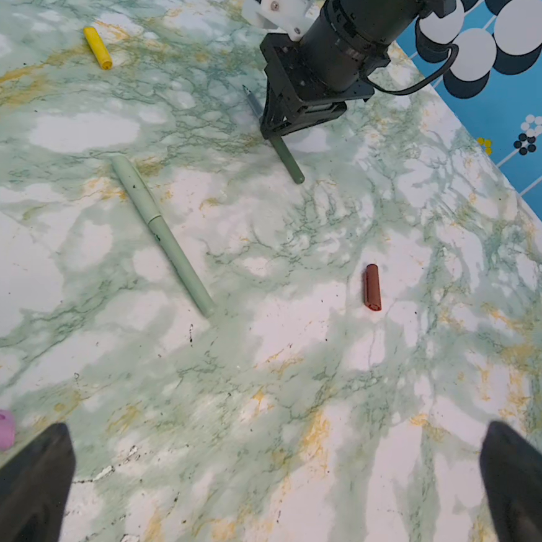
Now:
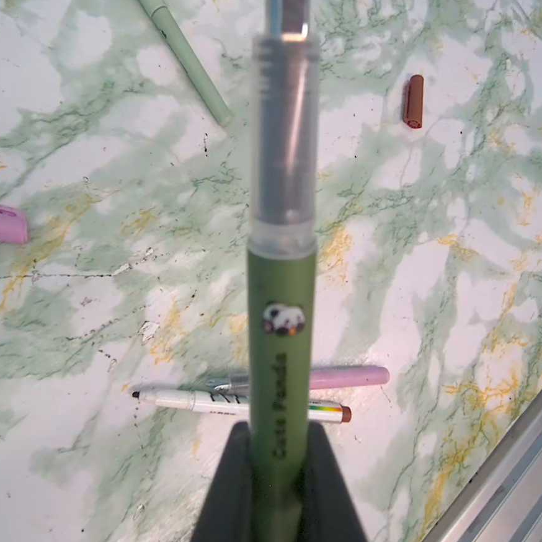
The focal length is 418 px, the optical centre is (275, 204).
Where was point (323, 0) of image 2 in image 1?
[289, 205]
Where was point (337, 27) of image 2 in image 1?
[302, 226]
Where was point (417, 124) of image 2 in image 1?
[377, 306]
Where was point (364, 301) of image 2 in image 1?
[347, 492]
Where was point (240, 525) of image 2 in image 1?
on the gripper
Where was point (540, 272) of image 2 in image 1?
hidden
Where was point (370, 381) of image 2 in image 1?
out of view
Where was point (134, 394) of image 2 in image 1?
out of view
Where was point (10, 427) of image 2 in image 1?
out of view
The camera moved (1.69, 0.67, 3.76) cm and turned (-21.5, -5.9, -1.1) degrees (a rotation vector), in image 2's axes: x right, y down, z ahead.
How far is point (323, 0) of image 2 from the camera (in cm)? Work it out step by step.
In image 1: (289, 205)
Lens distortion: small, but non-square pixels can throw off triangulation
Estimated depth ≈ 33.0 cm
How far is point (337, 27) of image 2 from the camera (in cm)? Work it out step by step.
In image 1: (302, 226)
Lens distortion: small, but non-square pixels can throw off triangulation
Estimated depth ≈ 32.9 cm
